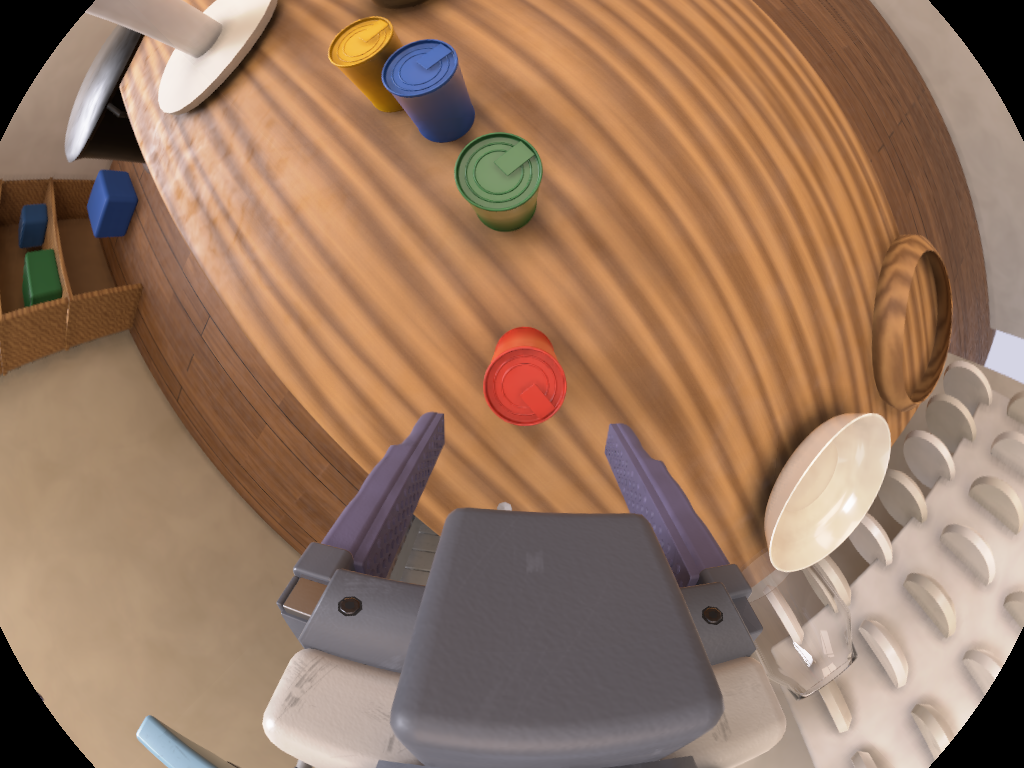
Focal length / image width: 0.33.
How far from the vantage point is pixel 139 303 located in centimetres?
107.8

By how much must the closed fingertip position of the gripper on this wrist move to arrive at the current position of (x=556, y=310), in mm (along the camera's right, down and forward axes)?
(35, -94, 148)

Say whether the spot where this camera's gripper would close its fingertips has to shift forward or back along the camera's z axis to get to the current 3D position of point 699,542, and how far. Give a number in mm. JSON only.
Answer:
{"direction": "back", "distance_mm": 87}

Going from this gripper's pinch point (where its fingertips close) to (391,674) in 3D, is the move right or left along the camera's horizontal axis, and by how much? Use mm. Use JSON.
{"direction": "left", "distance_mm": 25}

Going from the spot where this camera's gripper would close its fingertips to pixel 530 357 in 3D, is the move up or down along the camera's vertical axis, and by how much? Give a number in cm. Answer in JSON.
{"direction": "up", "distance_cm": 4.3}

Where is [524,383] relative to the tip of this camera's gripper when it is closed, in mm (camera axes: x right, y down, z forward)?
(2, -25, 70)

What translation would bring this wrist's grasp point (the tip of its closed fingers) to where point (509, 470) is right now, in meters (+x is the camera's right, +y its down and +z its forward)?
(-0.010, 0.070, 0.201)

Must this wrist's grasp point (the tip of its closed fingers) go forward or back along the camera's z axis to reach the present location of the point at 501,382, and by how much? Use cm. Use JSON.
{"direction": "forward", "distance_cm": 7.0}

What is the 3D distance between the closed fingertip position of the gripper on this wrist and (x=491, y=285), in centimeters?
18.6

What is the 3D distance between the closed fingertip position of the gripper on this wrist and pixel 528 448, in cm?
19.7

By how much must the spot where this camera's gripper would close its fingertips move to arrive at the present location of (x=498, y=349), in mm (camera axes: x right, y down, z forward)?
(-18, -52, 98)

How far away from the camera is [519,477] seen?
370mm

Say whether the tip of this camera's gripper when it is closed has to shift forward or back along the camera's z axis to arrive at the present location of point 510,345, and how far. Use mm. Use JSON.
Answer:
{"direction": "forward", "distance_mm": 77}

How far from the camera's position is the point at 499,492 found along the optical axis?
1.237ft

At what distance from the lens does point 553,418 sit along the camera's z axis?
34.7 cm

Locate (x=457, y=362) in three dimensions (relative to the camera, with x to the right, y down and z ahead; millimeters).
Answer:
(-54, -21, 333)

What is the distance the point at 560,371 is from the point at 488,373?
0.162 ft

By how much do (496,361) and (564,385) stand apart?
0.162ft

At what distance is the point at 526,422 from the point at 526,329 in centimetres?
9.9

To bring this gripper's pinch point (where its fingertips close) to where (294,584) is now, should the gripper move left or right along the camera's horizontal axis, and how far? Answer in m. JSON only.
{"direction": "left", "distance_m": 0.056}
